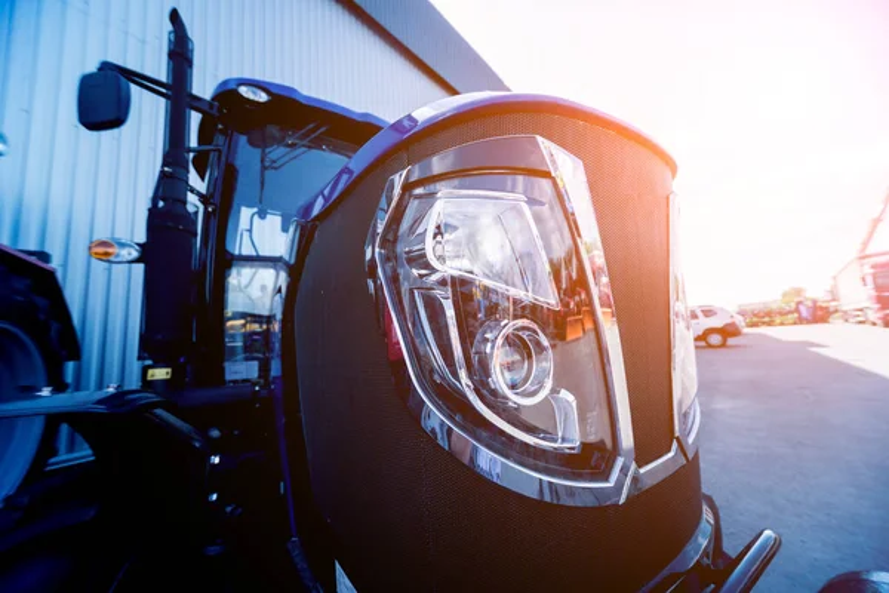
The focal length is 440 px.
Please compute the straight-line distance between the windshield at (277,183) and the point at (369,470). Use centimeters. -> 180.3 centimetres.
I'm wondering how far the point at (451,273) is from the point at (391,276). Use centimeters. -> 12.9 centimetres.
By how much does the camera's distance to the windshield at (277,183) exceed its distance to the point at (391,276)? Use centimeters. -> 141.2 centimetres.
